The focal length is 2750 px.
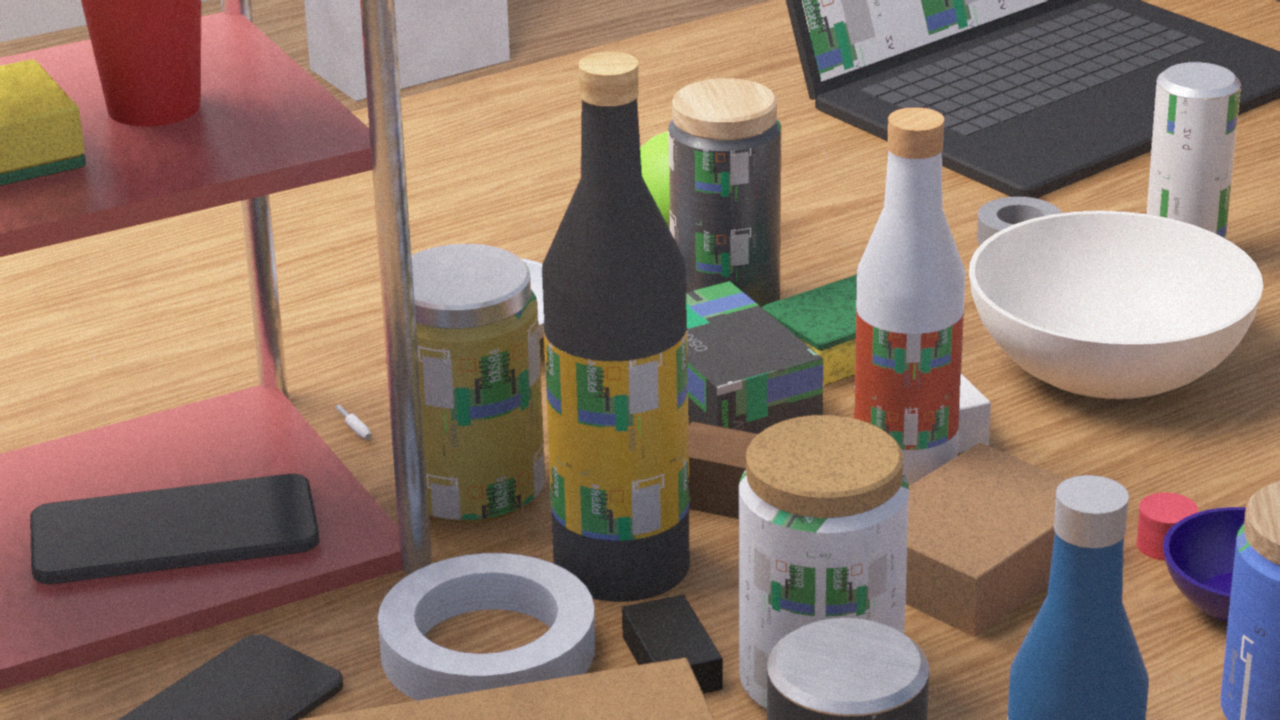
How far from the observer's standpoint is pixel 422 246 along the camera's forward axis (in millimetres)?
1883

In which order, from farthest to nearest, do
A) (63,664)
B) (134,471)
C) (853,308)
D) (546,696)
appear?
(853,308)
(134,471)
(63,664)
(546,696)

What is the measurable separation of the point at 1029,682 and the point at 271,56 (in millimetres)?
584

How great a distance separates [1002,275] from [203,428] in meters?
0.509

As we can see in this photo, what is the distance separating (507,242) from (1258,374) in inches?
20.28

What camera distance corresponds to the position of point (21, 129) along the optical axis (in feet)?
4.486

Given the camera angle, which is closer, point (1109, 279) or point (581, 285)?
point (581, 285)

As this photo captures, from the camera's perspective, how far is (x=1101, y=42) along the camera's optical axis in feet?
7.027

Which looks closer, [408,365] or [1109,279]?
[408,365]

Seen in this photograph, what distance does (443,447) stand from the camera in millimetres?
1544

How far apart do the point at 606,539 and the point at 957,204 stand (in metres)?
0.545

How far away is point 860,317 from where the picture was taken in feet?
5.050

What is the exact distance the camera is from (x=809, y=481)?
134.0 cm

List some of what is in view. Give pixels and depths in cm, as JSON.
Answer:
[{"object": "jar", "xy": [727, 186], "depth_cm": 170.5}, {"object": "block", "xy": [672, 638], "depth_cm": 143.3}]

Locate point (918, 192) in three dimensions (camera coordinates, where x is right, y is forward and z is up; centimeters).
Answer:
(15.1, 149.5, 9.1)

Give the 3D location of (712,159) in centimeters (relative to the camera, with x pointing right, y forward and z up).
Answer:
(4.5, 169.8, 12.4)

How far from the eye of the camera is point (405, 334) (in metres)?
1.456

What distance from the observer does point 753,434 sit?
5.200ft
